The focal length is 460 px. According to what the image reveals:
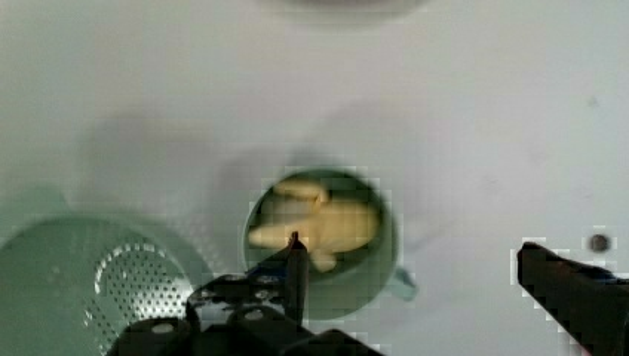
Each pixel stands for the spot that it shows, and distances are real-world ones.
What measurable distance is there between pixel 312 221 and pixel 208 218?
99mm

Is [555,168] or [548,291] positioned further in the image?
[555,168]

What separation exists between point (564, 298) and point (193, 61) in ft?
1.242

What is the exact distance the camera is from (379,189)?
16.55 inches

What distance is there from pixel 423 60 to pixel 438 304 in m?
0.226

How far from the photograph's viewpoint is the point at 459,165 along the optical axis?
42.3cm

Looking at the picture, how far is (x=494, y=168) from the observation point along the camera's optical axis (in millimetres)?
422

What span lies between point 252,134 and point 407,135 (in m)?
0.144

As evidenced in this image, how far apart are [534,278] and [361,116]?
0.292 m

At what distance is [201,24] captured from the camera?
0.435 metres

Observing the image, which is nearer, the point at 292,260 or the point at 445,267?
the point at 292,260

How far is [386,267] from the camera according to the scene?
16.23 inches

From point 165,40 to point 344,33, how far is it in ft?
0.556

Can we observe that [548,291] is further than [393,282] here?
No

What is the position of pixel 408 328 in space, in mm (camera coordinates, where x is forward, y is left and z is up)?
(414, -79, -140)

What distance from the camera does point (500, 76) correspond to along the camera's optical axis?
425 mm

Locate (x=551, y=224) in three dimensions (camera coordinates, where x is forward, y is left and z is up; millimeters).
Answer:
(418, -209, -47)

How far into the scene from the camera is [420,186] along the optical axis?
1.385 feet

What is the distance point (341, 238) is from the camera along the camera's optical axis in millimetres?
408

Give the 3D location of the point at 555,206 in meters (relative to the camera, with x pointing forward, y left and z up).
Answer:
(0.418, -0.213, -0.031)

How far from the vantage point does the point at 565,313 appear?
0.140 metres
